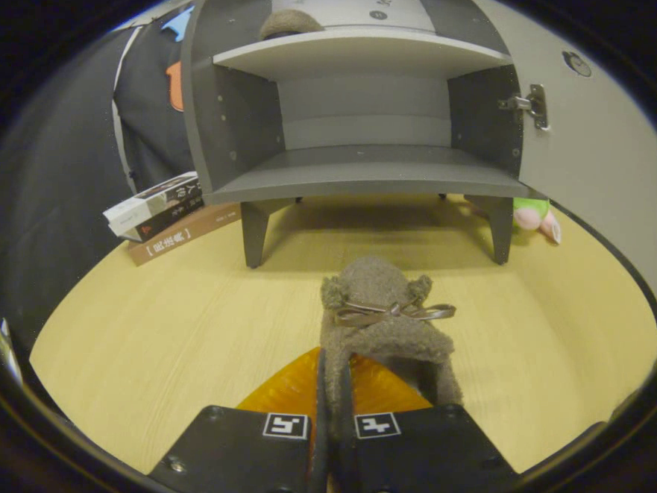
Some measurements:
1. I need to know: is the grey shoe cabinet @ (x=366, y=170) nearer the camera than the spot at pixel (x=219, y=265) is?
Yep
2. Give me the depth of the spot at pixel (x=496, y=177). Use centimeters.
Roughly 21.6 centimeters
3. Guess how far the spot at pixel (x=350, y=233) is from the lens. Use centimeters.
Roughly 38.5 centimeters
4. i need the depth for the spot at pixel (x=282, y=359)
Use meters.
Roughly 0.193 meters
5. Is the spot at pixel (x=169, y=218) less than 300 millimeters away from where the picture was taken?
Nope
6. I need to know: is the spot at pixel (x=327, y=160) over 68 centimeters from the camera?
Nope
